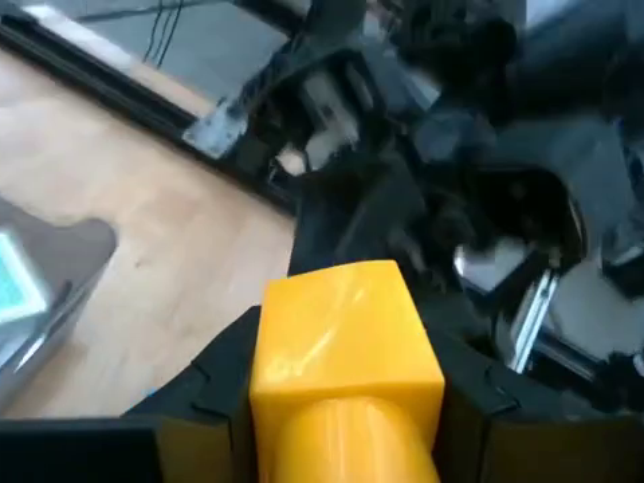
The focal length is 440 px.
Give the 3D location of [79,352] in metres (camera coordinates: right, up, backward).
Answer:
(-0.155, -0.071, -0.263)

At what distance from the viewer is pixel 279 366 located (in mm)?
70

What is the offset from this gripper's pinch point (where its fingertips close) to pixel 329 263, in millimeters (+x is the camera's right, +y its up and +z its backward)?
(2, 12, -46)

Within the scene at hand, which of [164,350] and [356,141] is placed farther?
[164,350]

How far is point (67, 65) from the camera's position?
46.5cm

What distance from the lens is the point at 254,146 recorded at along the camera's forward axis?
50.5cm

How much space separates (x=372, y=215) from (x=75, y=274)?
0.188 meters

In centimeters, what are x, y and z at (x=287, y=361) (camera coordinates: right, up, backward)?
(-0.6, -2.0, -7.1)

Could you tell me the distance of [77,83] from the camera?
458 mm

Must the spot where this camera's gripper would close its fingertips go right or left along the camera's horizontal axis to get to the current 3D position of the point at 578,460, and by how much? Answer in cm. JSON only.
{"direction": "right", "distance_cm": 2.6}

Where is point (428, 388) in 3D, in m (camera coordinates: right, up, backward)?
(0.016, -0.023, -0.069)

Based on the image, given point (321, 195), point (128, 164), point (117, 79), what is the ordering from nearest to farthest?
1. point (321, 195)
2. point (128, 164)
3. point (117, 79)

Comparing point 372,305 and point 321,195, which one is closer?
point 372,305

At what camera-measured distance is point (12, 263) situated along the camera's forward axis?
23.5cm

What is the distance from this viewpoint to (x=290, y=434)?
66 mm

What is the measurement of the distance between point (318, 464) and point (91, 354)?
256 millimetres

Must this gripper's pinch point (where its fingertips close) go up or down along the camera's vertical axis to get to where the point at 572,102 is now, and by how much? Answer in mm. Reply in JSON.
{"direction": "up", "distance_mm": 81}

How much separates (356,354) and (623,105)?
0.617 feet

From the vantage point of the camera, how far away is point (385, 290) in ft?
0.289

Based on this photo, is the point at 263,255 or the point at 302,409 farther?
the point at 263,255

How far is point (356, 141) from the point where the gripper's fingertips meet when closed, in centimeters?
8.8

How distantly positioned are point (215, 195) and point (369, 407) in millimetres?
418

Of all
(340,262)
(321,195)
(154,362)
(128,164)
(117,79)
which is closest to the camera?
(340,262)

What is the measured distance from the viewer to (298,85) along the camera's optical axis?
6.60 inches

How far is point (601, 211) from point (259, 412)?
0.530 ft

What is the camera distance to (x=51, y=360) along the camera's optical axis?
251 mm
